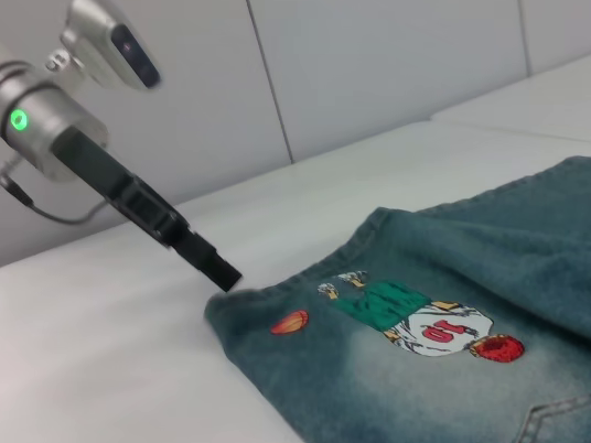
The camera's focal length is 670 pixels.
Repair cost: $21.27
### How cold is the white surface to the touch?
The photo can't show how cold the surface is.

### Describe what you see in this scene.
A blue denim garment with a colourful cartoon-like print lies on a white surface. A pale robot arm with a black end and a small green light reaches in from the left. Behind them is a pale wall with thin dark seams.

### I want to know how far the point at (400, 320) is from the camera.
41.9 centimeters

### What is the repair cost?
$21.27

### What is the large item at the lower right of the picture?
A piece of blue denim clothing

